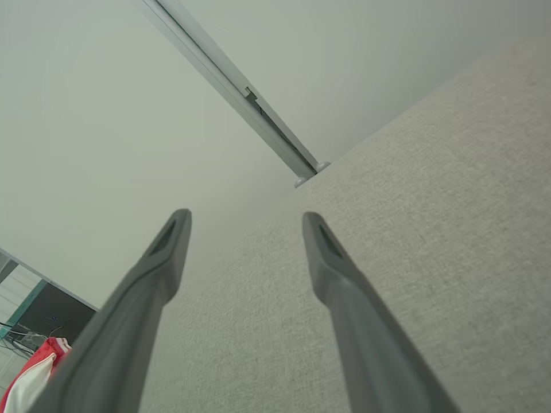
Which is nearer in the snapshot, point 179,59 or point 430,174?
point 430,174

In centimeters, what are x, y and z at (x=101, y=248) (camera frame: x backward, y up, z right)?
(-86.6, -13.6, -56.8)

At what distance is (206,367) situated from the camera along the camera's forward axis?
0.897ft

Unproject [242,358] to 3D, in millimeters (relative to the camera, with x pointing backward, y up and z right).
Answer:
(-251, -137, -30)

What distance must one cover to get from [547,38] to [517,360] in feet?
1.044

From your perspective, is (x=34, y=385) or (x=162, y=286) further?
(x=34, y=385)

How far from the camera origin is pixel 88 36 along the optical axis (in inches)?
21.49

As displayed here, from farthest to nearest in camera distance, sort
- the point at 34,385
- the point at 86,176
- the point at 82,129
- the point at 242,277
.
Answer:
the point at 86,176, the point at 82,129, the point at 34,385, the point at 242,277

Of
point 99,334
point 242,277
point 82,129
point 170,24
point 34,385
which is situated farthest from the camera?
point 82,129

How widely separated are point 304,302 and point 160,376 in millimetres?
209

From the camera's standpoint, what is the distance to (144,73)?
0.588 m

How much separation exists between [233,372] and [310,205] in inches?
8.12

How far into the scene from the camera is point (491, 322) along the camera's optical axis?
0.155 meters

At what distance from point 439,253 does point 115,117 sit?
0.709 meters

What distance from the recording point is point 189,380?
10.96 inches

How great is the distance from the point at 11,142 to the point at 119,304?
0.924 metres

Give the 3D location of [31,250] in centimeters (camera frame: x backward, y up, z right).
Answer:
(-88.2, -15.5, -84.4)

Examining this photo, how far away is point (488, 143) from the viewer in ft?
0.783

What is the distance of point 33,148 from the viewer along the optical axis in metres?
0.682

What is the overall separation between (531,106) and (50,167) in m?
0.957

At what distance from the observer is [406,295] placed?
0.196m

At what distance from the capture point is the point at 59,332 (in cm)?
169.7

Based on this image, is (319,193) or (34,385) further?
(34,385)
